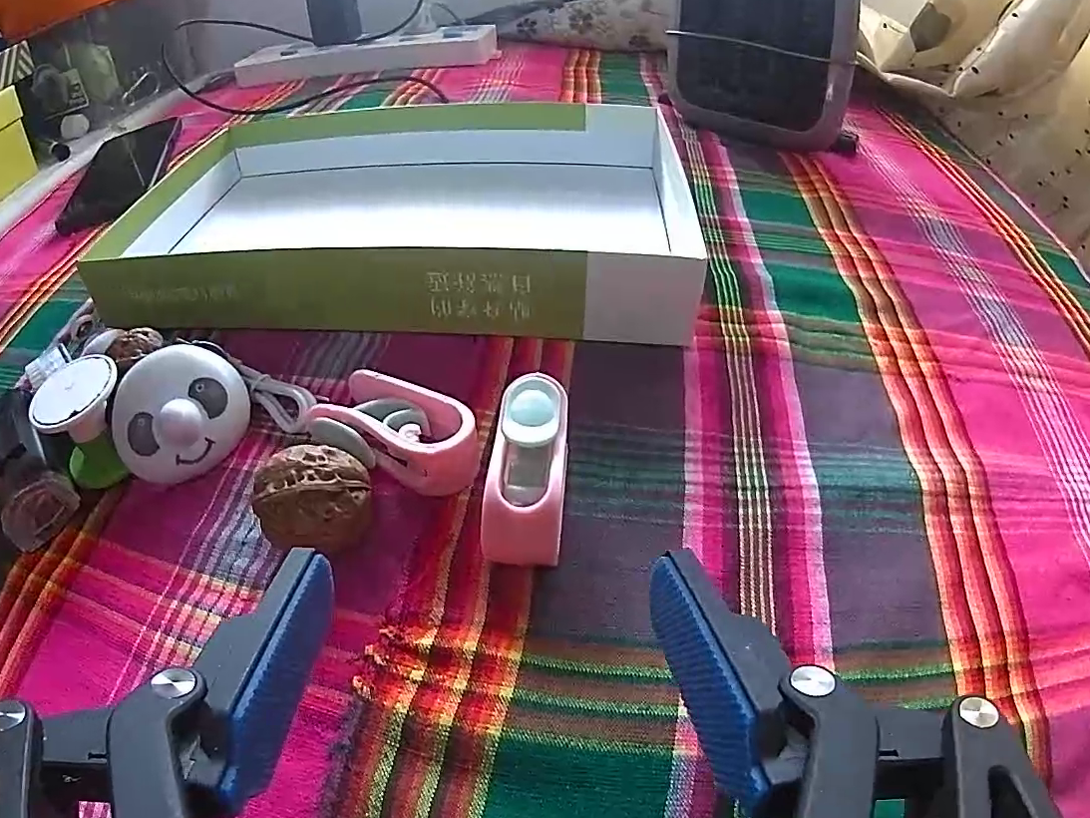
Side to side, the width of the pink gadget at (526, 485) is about 0.02m.
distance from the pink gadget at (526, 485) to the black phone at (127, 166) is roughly 0.40m
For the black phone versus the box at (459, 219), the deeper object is the black phone.
